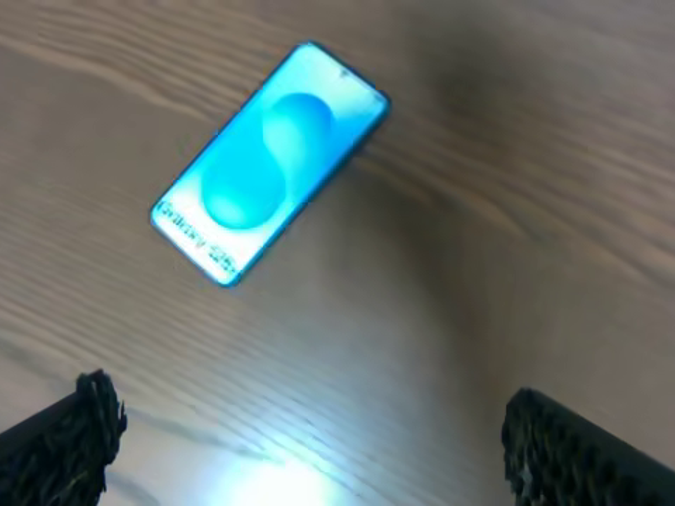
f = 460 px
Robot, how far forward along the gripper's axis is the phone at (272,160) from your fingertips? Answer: 217 millimetres
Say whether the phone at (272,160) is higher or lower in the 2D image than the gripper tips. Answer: higher
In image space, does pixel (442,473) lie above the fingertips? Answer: no
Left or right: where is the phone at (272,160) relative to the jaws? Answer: left
